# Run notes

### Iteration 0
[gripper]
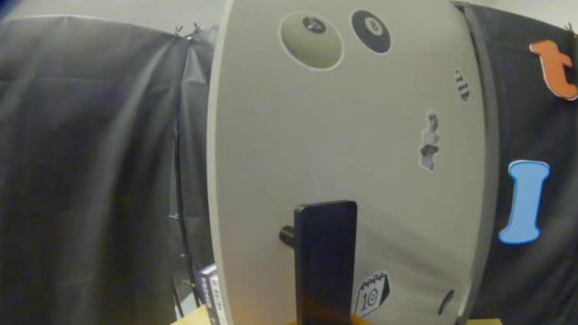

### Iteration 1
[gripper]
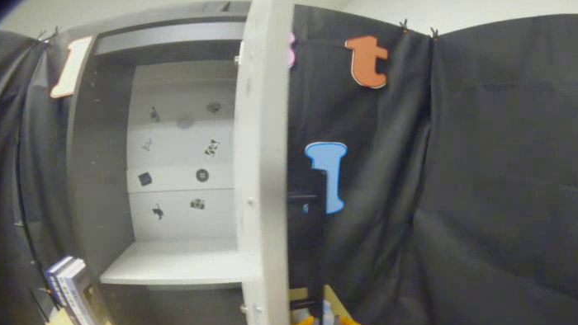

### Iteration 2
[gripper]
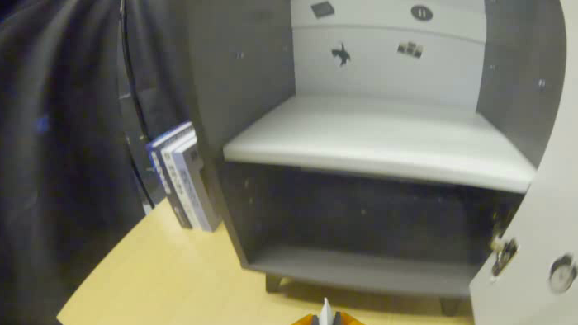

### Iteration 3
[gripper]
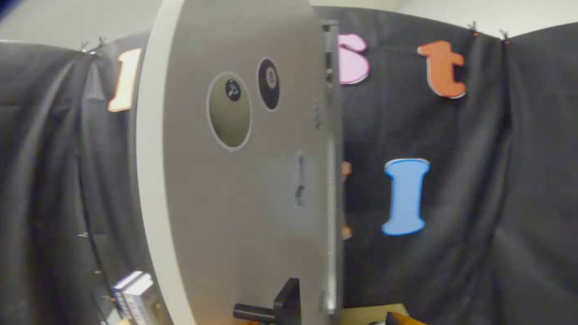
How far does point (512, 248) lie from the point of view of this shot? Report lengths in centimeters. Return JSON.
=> {"answer_cm": 68.2}
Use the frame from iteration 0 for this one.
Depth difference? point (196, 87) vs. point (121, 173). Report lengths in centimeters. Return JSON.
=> {"answer_cm": 12.4}
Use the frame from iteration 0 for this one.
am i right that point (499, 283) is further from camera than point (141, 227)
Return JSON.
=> {"answer": false}
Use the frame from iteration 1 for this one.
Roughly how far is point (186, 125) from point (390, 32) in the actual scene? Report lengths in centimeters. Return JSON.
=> {"answer_cm": 88.0}
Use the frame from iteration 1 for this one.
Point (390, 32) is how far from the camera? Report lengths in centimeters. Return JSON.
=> {"answer_cm": 95.9}
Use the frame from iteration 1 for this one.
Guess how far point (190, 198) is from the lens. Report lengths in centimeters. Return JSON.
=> {"answer_cm": 74.7}
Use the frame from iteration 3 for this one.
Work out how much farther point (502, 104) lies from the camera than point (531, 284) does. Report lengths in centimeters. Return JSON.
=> {"answer_cm": 20.3}
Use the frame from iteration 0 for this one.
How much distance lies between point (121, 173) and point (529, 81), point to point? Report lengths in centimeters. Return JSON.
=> {"answer_cm": 136.6}
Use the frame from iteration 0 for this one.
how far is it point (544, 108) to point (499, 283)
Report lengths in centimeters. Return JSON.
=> {"answer_cm": 69.5}
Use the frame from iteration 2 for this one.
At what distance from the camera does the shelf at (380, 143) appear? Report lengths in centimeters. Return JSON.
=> {"answer_cm": 28.1}
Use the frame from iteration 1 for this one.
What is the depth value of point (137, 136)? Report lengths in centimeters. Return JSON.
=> {"answer_cm": 71.7}
